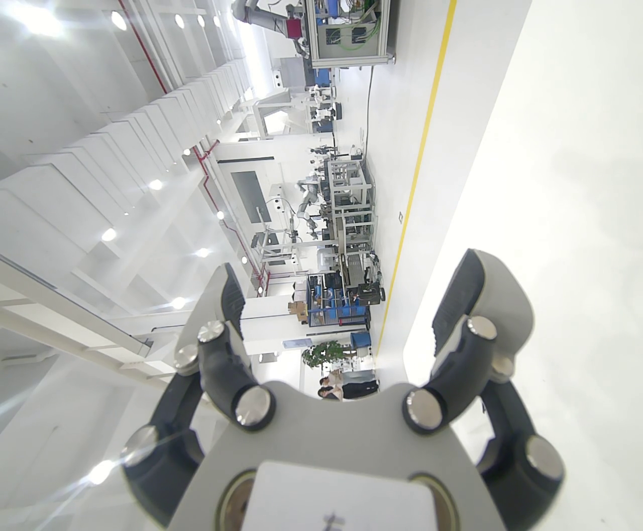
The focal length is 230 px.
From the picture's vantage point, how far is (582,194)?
0.647 ft

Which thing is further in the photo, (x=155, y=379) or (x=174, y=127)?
(x=155, y=379)

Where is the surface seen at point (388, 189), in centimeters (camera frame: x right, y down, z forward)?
(69.4, -86.8, 328.8)

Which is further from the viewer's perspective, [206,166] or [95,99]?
[206,166]

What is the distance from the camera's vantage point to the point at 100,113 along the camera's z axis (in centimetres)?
351.3

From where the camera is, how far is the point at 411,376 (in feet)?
2.413

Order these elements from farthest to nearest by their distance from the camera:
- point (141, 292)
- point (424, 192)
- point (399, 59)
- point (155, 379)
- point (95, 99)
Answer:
1. point (155, 379)
2. point (141, 292)
3. point (95, 99)
4. point (399, 59)
5. point (424, 192)

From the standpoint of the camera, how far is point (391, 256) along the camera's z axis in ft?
11.126

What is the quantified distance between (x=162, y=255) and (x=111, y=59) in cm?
330.8

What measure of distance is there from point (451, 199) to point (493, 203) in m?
1.555

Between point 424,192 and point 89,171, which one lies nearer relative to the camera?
point 424,192

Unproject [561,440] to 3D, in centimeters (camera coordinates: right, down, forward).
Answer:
(23.0, 20.0, 23.2)

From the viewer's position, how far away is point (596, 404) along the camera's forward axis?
197 mm

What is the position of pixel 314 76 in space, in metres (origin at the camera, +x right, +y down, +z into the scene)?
(-0.670, -4.416, 5.727)

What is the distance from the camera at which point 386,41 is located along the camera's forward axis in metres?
2.361

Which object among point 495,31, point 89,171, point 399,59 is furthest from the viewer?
point 89,171

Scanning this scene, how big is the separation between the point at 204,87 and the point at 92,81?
5.642 feet

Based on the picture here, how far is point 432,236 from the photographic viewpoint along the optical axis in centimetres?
204.2

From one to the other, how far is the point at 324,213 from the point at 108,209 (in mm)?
3187

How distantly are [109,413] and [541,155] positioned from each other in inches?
249.62

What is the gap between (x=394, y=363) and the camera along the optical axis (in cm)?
370.0

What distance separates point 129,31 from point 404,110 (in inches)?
198.36

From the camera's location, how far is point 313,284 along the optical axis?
221.56 inches
